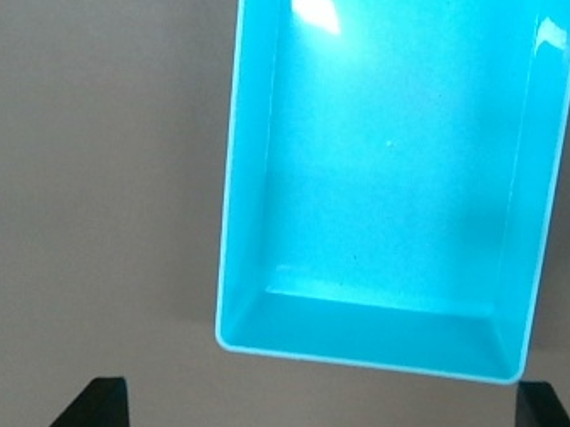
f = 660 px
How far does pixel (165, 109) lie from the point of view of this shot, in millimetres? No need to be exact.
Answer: 592
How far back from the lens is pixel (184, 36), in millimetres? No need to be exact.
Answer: 573
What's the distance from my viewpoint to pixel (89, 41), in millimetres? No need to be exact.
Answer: 587
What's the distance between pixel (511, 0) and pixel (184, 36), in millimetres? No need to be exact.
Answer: 281
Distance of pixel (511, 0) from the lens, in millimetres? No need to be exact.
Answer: 522
